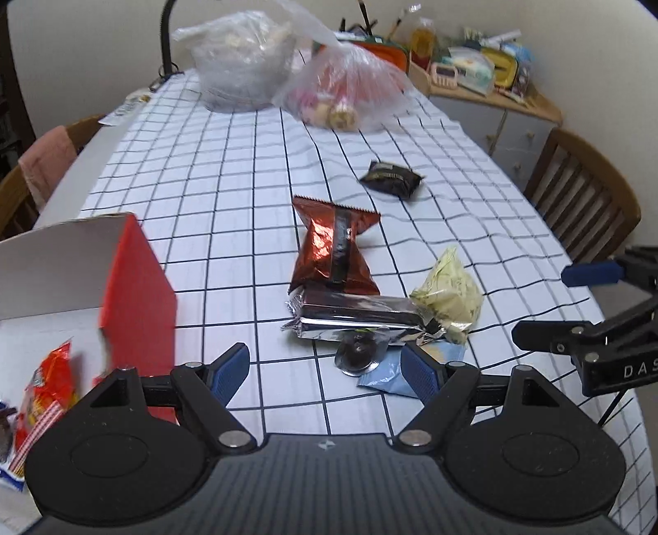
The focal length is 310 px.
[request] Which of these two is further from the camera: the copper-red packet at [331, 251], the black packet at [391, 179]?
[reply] It's the black packet.
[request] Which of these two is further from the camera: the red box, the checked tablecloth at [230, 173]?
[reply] It's the checked tablecloth.
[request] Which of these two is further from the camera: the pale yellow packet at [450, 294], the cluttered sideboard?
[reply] It's the cluttered sideboard.
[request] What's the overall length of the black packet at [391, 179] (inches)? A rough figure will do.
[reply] Around 3 in long.
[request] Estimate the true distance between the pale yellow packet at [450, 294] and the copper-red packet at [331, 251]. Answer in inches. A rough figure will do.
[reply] The distance is about 4 in.
